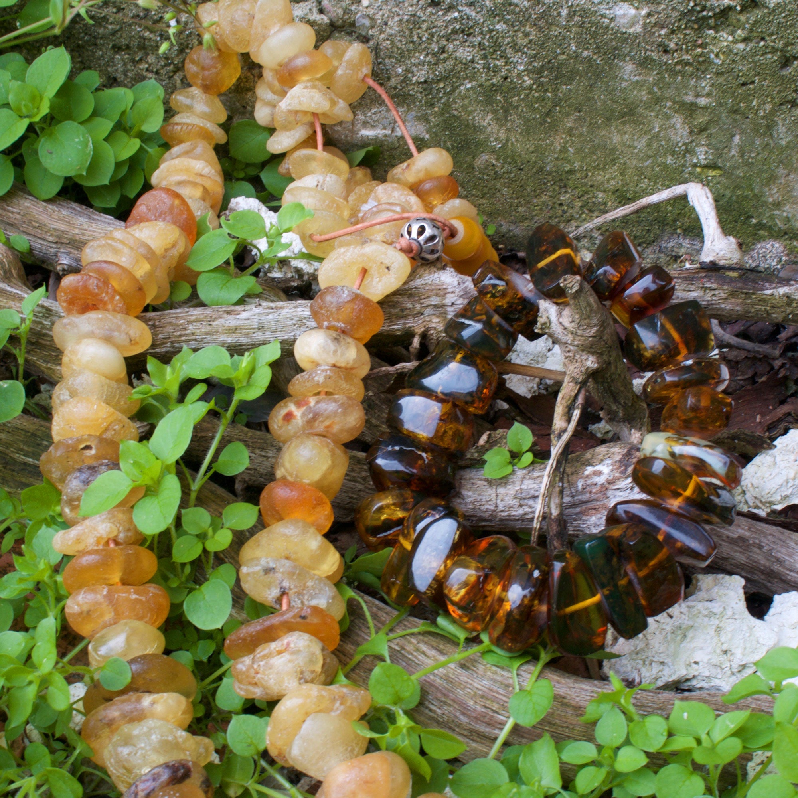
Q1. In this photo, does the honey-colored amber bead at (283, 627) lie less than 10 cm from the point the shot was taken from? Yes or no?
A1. No

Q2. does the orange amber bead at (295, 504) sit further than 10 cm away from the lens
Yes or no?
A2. Yes

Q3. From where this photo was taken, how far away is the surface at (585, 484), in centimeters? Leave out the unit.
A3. 21.6

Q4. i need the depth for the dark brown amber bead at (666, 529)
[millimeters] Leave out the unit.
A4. 197

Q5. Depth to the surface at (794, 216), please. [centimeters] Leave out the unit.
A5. 25.3

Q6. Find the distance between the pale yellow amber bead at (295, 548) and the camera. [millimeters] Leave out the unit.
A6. 195

